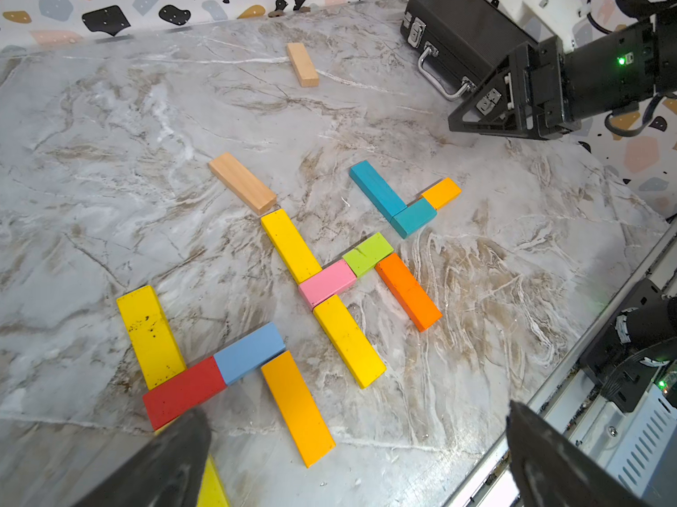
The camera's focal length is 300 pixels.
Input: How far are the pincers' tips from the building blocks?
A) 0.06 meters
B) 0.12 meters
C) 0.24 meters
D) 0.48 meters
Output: C) 0.24 meters
